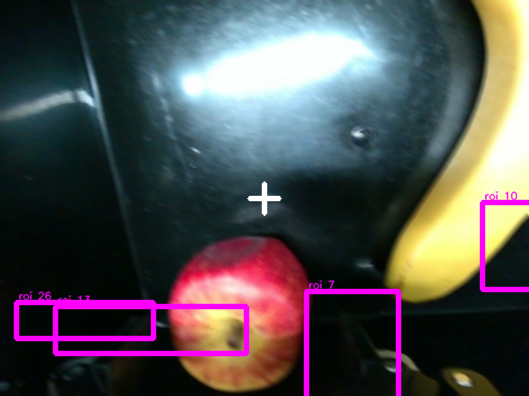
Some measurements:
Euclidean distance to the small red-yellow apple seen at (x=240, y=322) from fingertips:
2.5 cm
